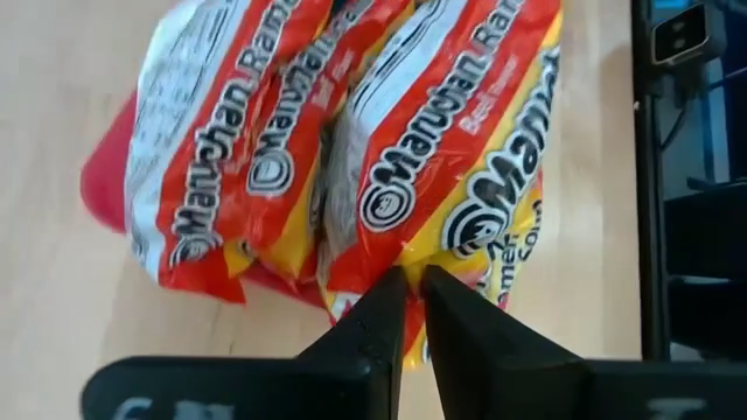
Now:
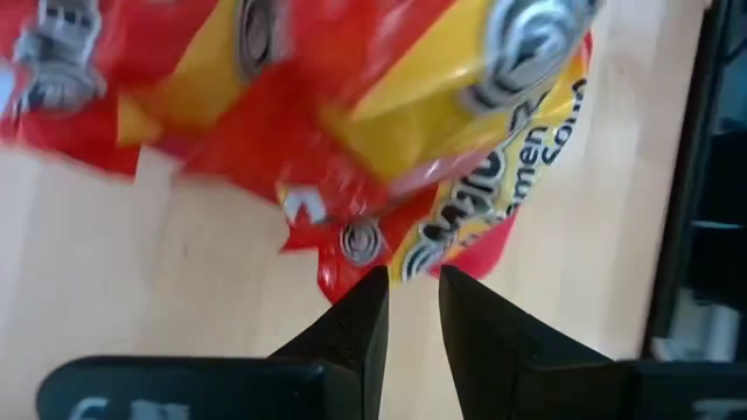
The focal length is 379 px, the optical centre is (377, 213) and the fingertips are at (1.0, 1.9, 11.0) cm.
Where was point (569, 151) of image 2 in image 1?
[546, 236]
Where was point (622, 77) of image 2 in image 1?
[580, 170]
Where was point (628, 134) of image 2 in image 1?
[594, 215]
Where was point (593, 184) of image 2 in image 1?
[573, 262]
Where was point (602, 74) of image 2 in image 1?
[563, 172]
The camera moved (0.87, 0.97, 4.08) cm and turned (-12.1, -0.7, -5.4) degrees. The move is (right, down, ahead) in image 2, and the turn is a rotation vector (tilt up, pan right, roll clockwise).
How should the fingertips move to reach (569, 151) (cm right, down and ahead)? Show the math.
Match in image 1: (546, 236)
Lens distortion: small
Without the rotation = (546, 236) rotated by (12.1, 0.7, 5.4) degrees = (553, 172)
Disparity in y = 172 − 151 = 21 px
Pixels from centre = 172 − 213 = -41 px
Depth = (focal length × move down − pixels from centre × move ahead) / disparity = (379 × 0.97 − (-41) × 4.08) / 21 = (367.63 − (-167.28)) / 21 = 534.91 / 21 = 25.5 cm
Right of the camera ≈ 13.0 cm
Down from the camera ≈ -4.3 cm
From the fingertips = (right, down, depth) − fingertips = (13.0, -4.3, 25.5) − (1.0, 1.9, 11.0) = (12.0, -6.2, 14.5) cm
Would closing now pinch that exact spot? no
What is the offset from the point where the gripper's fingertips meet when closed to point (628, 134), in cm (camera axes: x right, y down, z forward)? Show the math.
Match in image 1: (594, 215)
Lens distortion: small
Without the rotation = (594, 215) rotated by (12.1, 0.7, 5.4) degrees = (606, 155)
Disparity in x = 606 − 628 = -22 px
Pixels from centre = 606 − 377 = 229 px
Depth = (focal length × move right − pixels from centre × move ahead) / disparity = (379 × 0.87 − 229 × 4.08) / (-22) = (329.73 − 934.32) / (-22) = -604.59 / (-22) = 27.5 cm
Right of the camera ≈ 18.5 cm
Down from the camera ≈ -5.8 cm
From the fingertips = (right, down, depth) − fingertips = (18.5, -5.8, 27.5) − (1.0, 1.9, 11.0) = (17.5, -7.7, 16.5) cm
Would closing now pinch that exact spot? no
